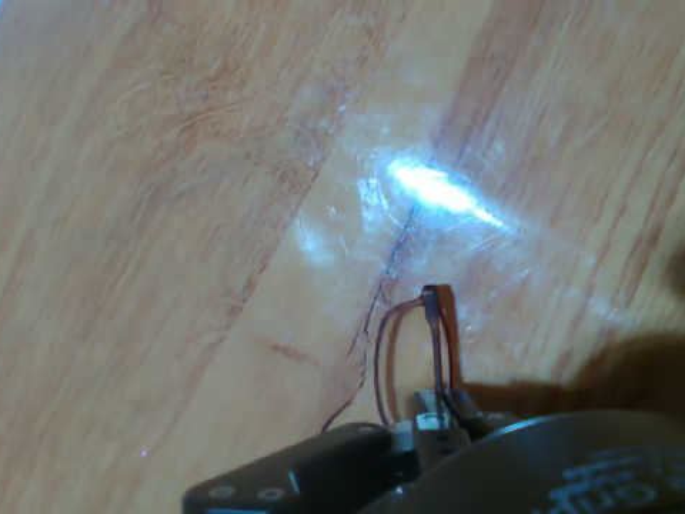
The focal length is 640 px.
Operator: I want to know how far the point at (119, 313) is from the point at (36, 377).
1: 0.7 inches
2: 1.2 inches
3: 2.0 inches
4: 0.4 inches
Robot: 3
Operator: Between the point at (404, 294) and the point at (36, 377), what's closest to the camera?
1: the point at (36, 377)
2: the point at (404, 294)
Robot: 2
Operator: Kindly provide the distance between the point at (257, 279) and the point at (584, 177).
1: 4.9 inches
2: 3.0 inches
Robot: 1
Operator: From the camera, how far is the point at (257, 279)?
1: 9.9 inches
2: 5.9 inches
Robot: 1
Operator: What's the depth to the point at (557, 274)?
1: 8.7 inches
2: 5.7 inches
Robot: 1
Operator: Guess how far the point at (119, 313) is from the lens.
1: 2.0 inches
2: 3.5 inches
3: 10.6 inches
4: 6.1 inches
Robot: 3
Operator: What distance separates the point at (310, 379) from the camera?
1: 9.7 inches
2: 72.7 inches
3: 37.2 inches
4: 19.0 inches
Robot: 1
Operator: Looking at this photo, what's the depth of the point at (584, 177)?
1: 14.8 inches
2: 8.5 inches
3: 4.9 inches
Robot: 2
